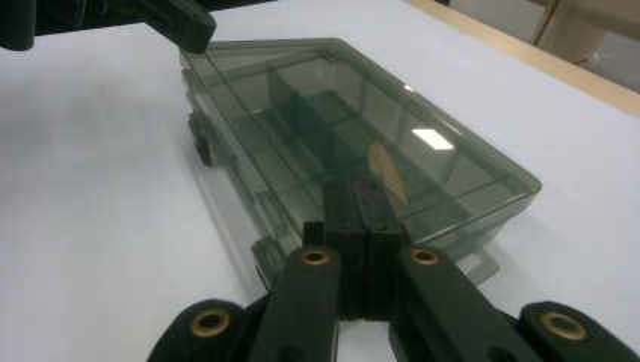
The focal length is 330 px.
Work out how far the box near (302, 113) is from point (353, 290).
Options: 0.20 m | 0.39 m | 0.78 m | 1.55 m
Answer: 0.20 m
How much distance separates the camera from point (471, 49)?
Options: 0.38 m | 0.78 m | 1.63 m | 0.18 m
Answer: 0.38 m
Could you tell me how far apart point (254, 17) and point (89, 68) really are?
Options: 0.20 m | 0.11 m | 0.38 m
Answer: 0.20 m
